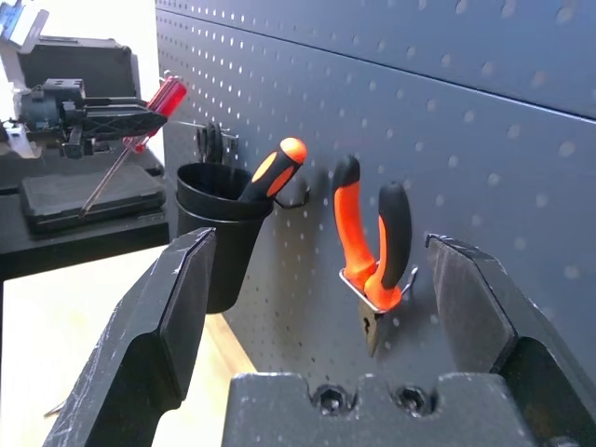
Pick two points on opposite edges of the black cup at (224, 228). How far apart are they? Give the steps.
Actual size: about 13.2 cm
Endpoints: (224, 166), (224, 310)
Apparent size = 310 - 166 = 144 px
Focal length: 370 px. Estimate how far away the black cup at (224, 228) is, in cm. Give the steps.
Distance = focal length * actual size / apparent size = 370 * 13.2 / 144 = 33.9 cm
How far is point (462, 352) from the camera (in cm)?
9.7
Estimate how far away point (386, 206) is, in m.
0.181
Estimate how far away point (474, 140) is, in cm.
19.3
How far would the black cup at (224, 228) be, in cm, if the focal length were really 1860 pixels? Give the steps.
Distance = focal length * actual size / apparent size = 1860 * 13.2 / 144 = 170.5 cm
